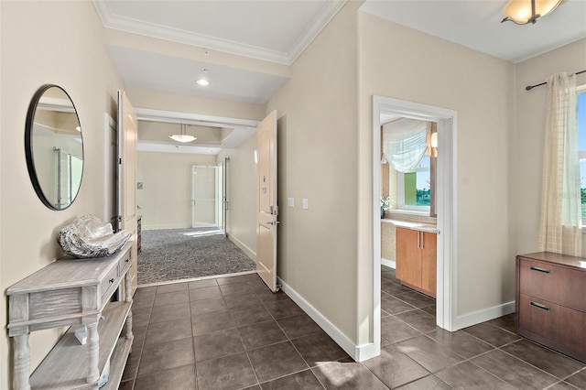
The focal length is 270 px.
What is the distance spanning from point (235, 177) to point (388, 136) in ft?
12.1

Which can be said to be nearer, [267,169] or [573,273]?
[573,273]

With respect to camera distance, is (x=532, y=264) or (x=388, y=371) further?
(x=532, y=264)

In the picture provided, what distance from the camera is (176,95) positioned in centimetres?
370

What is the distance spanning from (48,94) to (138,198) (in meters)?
8.39

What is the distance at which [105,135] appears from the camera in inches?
104

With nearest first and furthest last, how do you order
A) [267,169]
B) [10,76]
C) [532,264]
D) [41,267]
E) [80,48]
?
[10,76], [41,267], [80,48], [532,264], [267,169]

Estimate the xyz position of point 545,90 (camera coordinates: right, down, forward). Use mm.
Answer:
(2490, -1035, 2672)

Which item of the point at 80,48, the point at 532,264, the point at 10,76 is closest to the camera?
the point at 10,76

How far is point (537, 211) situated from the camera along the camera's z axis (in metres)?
2.74

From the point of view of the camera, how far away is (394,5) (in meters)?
2.02

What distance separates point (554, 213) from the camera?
257 centimetres

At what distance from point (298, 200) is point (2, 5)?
8.35 feet

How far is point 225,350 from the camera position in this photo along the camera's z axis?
88.9 inches

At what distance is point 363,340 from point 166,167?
8.84 m

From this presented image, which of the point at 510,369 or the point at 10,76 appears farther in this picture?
the point at 510,369

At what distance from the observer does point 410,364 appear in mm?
2062

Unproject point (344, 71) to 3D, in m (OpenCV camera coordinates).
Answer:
(0.43, -1.02, 2.25)

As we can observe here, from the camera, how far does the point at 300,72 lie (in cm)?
300

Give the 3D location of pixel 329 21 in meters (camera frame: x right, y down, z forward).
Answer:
(0.32, -1.56, 2.43)

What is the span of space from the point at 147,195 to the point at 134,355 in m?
7.83

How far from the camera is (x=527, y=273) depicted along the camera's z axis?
2457mm

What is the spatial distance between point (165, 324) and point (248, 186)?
324 cm
